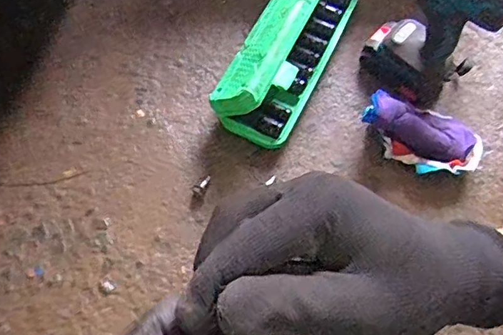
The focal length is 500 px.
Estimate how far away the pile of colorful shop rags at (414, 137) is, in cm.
64.3
